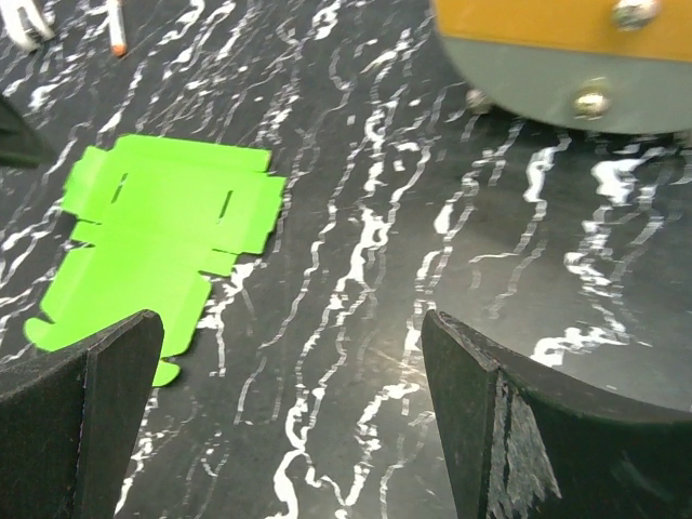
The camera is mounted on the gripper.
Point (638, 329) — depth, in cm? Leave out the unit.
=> 32.6
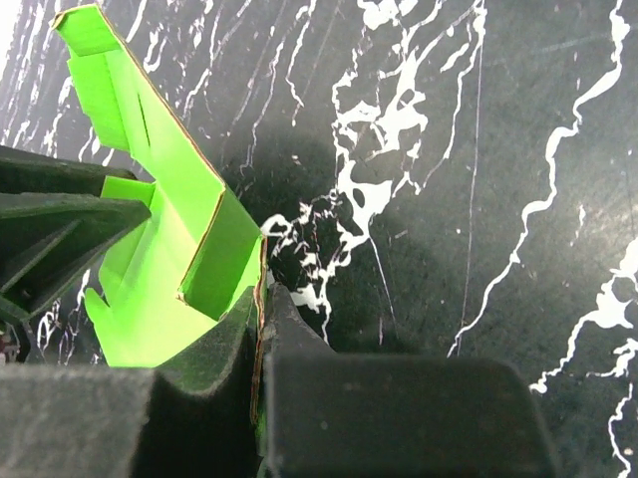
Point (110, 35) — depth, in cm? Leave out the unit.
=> 18.2
